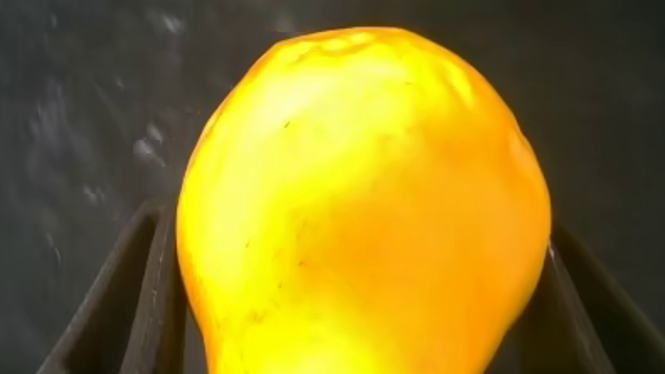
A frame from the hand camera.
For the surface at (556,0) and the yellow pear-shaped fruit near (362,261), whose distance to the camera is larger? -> The surface at (556,0).
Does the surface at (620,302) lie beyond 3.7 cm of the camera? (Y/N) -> Y.
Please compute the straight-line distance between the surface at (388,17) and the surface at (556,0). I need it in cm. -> 4.5 cm.
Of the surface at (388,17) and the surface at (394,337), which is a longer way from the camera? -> The surface at (388,17).
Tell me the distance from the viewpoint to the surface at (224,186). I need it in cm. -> 7.9 cm.
